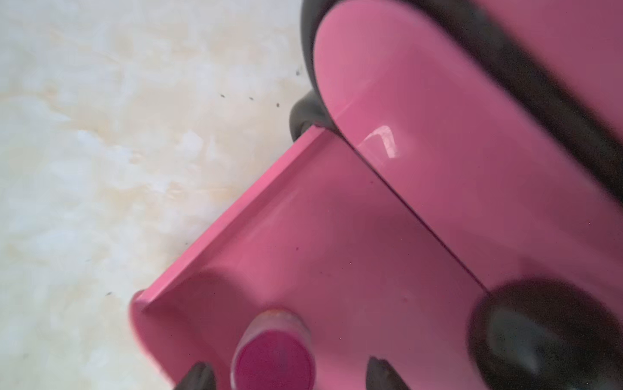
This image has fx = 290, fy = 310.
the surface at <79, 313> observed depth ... 136mm.
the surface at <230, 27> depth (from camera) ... 177mm.
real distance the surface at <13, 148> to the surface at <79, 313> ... 92mm.
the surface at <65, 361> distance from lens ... 132mm.
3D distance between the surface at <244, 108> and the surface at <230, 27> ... 51mm.
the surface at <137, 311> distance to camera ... 114mm.
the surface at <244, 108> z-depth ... 168mm.
